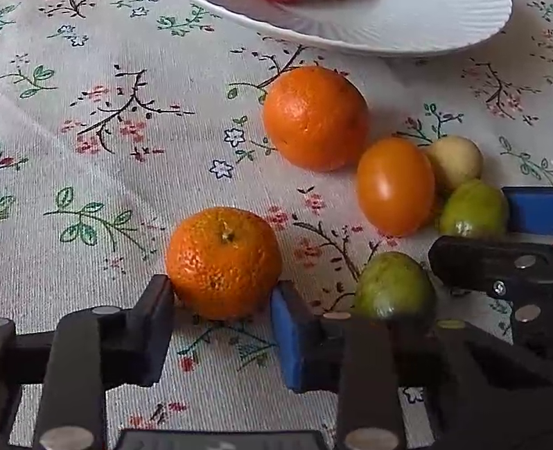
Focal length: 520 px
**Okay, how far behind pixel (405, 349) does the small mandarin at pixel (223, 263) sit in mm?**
48 mm.

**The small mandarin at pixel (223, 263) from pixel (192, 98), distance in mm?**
104 mm.

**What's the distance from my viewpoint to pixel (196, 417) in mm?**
145 mm.

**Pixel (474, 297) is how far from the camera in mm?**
183 mm.

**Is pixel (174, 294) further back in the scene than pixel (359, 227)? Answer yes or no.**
No.

